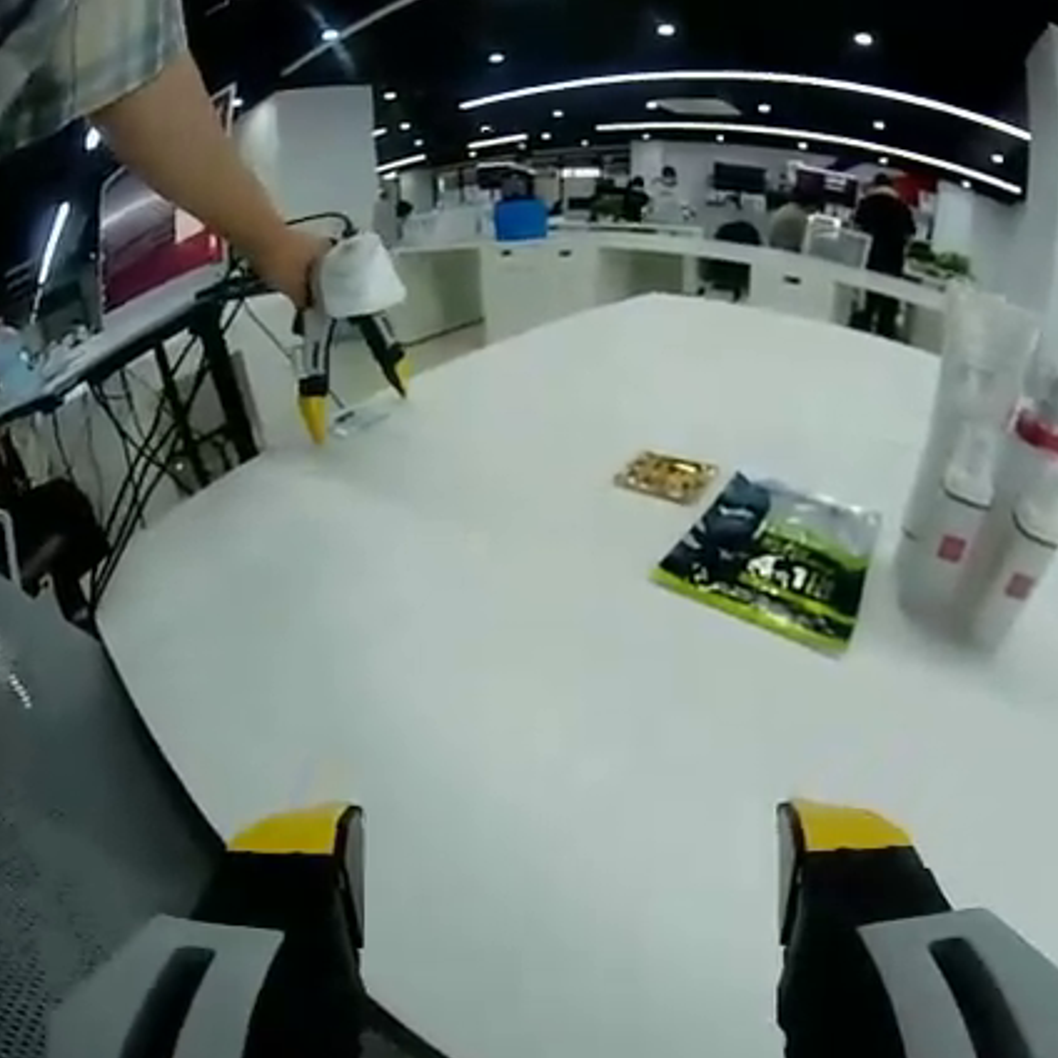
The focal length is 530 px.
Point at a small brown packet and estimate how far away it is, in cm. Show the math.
Location: (664, 475)
Opposite edges: (625, 466), (707, 487)
Size in the image = √((707 − 625)² + (487 − 466)²) = 85 px
True size ≈ 6.5 cm
Distance = focal length × true size / size in the image = 530 × 6.5 / 85 = 40.5 cm
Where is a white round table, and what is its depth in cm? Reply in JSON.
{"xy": [590, 714], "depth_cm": 22.8}
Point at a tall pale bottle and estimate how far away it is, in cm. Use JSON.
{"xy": [959, 427], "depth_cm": 21.2}
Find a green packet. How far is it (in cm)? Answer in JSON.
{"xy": [769, 560], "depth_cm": 30.0}
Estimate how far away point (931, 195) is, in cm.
348.1
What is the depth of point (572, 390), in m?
0.53
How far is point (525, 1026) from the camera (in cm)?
12.7
